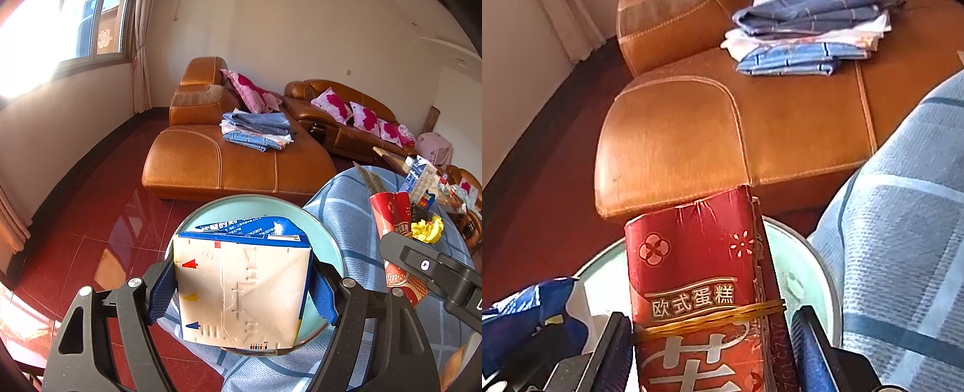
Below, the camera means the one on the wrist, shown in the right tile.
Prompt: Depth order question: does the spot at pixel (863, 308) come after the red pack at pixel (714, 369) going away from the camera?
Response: Yes.

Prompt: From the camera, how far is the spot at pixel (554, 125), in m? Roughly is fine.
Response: Roughly 2.15 metres.

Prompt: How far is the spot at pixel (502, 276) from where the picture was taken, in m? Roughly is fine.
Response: Roughly 1.35 metres.

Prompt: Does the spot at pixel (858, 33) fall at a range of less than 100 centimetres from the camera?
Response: Yes.

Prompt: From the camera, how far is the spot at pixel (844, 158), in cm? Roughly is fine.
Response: Roughly 77 centimetres.

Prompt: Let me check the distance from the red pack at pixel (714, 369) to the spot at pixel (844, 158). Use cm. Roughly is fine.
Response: Roughly 71 centimetres.

